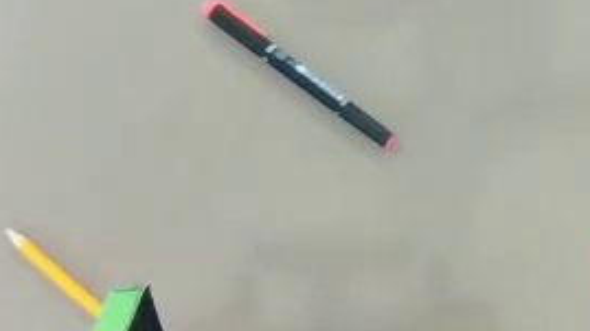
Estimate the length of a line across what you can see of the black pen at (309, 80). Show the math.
Real size ≈ 13.9 cm
Edges: (205, 2), (396, 145)
Size in pixels = √((396 - 205)² + (145 - 2)²) = 239 px
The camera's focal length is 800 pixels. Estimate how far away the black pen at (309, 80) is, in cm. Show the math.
Depth = focal length × real size / size in pixels = 800 × 13.9 / 239 = 46.5 cm
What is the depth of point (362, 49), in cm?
46.1
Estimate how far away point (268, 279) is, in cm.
42.6
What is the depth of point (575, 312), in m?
0.419
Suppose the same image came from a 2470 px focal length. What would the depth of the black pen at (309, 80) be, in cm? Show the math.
Depth = focal length × real size / size in pixels = 2470 × 13.9 / 239 = 143.7 cm
